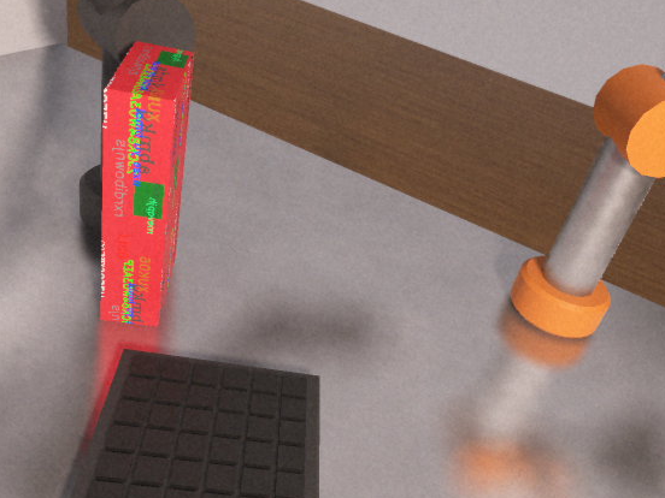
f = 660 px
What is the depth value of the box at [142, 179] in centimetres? 40.3 centimetres
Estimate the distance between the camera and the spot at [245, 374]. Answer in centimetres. 42.5 centimetres
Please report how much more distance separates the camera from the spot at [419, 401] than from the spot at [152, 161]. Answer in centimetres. 6.6 centimetres
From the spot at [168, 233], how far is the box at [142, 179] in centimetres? 5.5 centimetres
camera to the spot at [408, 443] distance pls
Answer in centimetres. 42.8 centimetres
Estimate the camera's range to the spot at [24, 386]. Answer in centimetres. 40.2 centimetres
